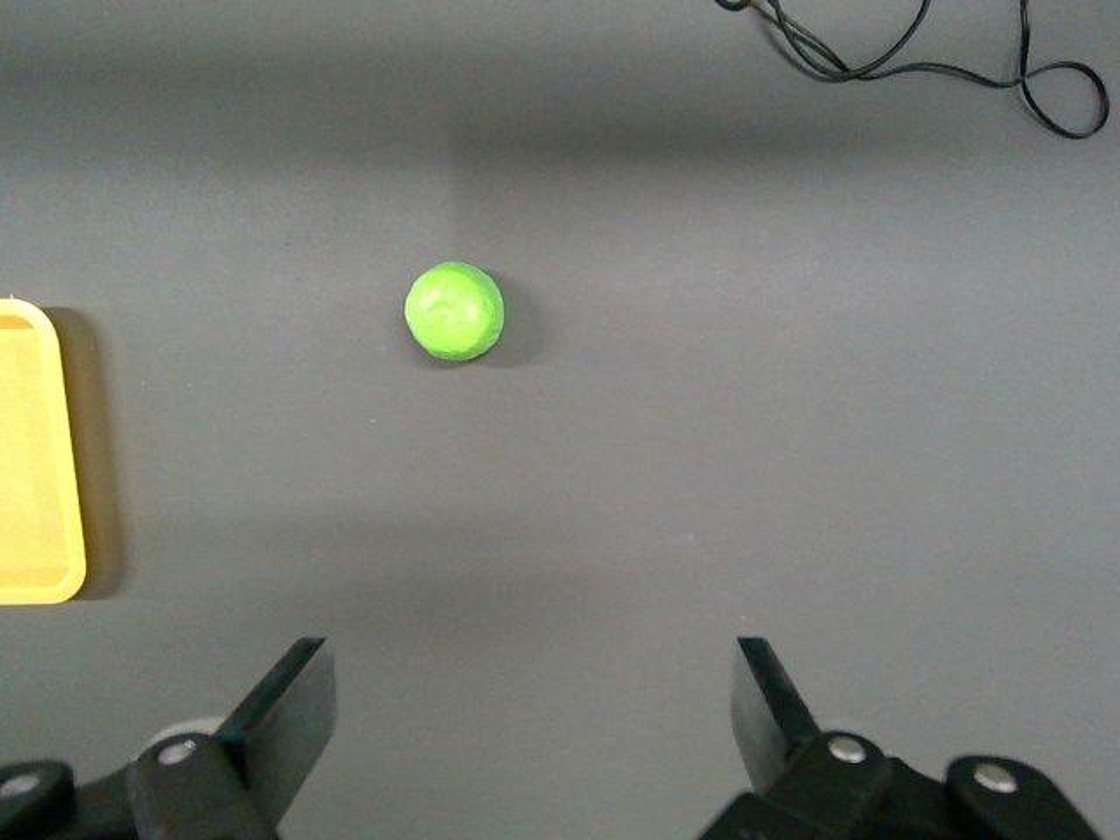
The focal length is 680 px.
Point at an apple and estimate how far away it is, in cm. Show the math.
Location: (457, 314)
Endpoints: (410, 289), (499, 333)
Span in the image = sqrt((499 - 410)^2 + (333 - 289)^2) = 99 px
Real span ≈ 7.5 cm
Depth = focal length * real span / span in the image = 680 * 7.5 / 99 = 51.5 cm
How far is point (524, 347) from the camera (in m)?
0.569
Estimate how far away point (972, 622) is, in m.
0.588
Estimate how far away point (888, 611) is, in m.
0.589
